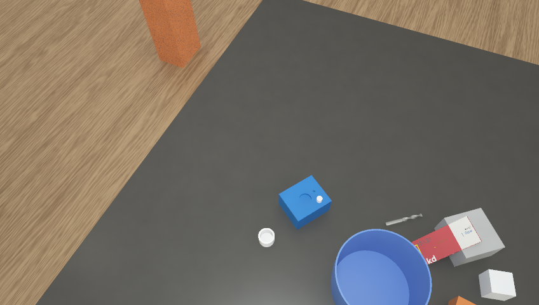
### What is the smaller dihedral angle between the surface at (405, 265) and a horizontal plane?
85 degrees

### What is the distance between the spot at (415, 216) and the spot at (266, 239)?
33 cm

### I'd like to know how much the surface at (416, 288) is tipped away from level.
86 degrees

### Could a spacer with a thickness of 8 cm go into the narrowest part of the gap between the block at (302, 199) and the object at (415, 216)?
yep

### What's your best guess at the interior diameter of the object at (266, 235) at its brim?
3 cm

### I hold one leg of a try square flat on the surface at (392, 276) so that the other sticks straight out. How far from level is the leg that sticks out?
90 degrees

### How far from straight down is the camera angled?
32 degrees

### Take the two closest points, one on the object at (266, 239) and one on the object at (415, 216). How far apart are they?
24 cm

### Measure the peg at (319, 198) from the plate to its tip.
1 cm

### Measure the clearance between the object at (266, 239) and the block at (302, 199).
5 cm

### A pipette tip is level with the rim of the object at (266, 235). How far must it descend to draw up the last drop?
2 cm

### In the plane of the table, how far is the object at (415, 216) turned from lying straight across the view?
14 degrees

